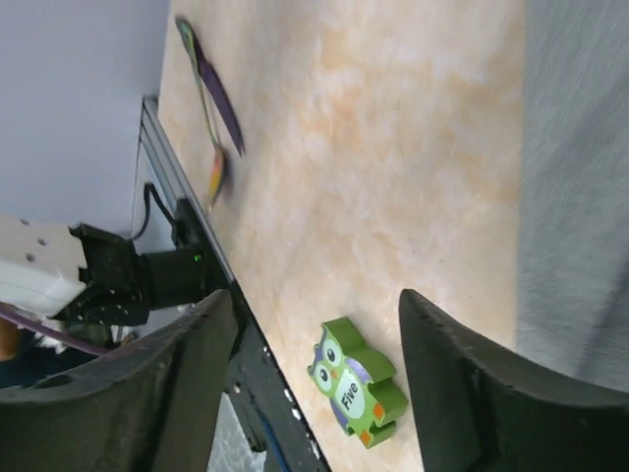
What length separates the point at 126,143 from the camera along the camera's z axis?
673mm

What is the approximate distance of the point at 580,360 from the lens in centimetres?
16.1

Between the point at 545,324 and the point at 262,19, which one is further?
the point at 262,19

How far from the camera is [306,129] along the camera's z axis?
30.1 centimetres

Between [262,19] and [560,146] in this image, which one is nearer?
[560,146]

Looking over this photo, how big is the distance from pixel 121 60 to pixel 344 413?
0.55 m

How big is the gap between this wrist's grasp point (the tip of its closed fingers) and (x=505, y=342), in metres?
0.10

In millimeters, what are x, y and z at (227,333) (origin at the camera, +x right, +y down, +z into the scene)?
(-29, 32, 141)

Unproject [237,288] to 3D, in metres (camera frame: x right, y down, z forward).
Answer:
(-0.076, 0.052, 0.422)

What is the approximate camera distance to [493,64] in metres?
0.18

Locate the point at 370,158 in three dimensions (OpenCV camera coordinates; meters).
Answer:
(0.033, -0.045, 0.249)

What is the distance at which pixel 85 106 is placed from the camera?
1.979ft

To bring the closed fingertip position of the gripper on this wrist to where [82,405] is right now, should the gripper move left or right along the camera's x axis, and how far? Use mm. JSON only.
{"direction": "left", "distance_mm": 32}

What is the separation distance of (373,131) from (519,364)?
18.3 centimetres

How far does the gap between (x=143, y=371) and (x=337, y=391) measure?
0.686 feet

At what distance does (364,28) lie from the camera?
0.24 meters

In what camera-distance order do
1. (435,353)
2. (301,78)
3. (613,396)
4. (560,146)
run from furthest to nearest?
(301,78) → (560,146) → (435,353) → (613,396)

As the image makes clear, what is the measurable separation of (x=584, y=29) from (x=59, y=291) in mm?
388

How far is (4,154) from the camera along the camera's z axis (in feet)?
1.96

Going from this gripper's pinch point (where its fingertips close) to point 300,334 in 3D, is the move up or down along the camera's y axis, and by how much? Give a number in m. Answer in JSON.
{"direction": "down", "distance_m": 0.056}

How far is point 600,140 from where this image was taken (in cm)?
14.8

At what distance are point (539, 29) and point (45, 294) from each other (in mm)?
382

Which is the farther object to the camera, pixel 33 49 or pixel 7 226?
pixel 33 49

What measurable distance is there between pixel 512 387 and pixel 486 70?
0.16 metres

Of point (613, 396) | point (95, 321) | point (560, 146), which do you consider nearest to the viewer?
point (613, 396)

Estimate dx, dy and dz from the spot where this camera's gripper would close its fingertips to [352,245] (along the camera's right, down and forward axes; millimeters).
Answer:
(24, -16, 122)

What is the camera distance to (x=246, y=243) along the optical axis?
40.0 cm
